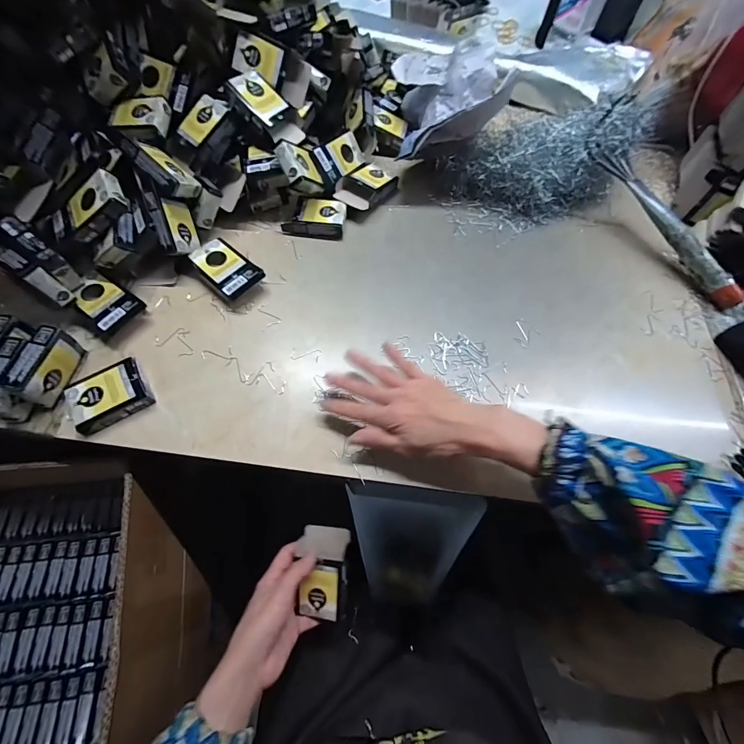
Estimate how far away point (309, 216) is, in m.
0.482
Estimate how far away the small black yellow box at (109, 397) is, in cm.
37.3
